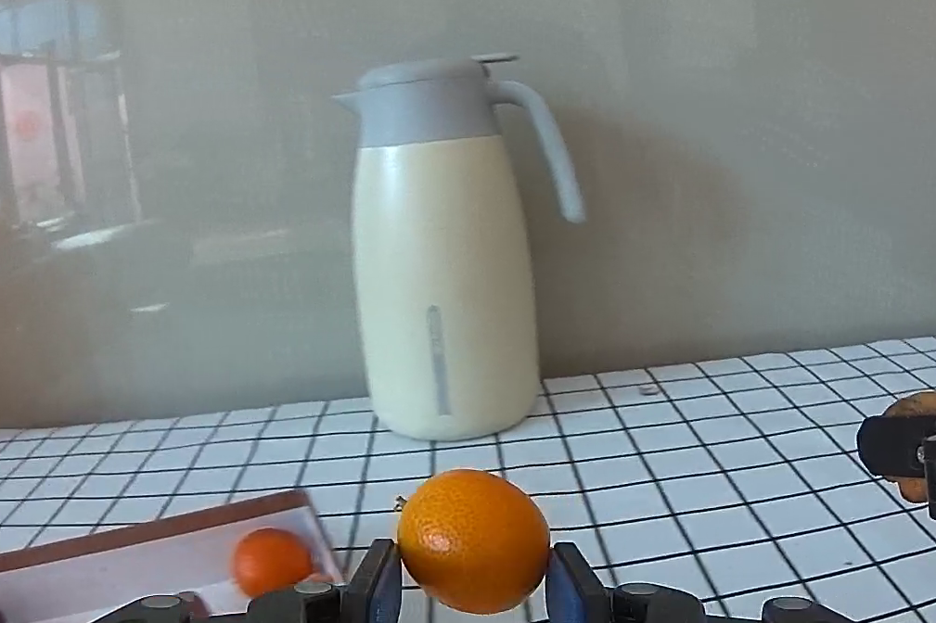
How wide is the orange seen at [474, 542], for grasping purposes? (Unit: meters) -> 0.031 meters.
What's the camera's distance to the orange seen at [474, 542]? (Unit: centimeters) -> 14.3 centimeters.
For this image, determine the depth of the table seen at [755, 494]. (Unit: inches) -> 16.2 inches.
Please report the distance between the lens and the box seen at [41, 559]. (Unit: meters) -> 0.323 meters.
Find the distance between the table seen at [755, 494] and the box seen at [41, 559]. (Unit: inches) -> 16.8 inches.
